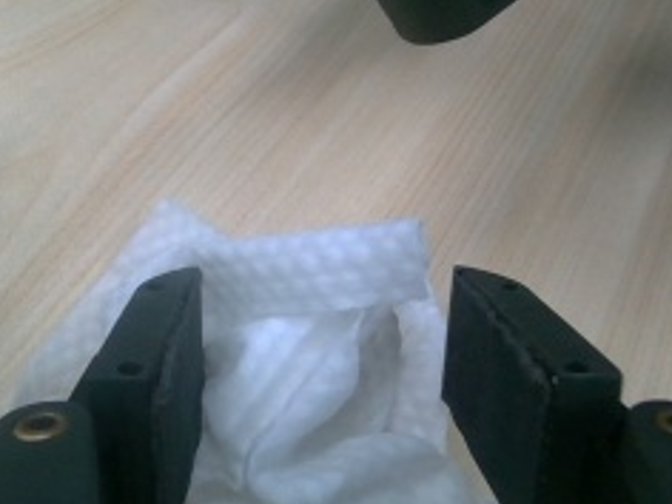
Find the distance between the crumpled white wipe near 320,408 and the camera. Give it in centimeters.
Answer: Approximately 8.8 cm.
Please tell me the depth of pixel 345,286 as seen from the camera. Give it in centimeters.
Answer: It's 9.7 cm away.
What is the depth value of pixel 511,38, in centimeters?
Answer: That's 19.9 cm.
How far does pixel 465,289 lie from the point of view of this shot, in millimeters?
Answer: Roughly 90 mm from the viewpoint.
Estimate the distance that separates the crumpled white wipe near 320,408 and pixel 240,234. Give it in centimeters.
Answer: Around 6.4 cm.
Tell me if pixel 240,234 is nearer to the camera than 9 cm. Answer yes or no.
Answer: No.
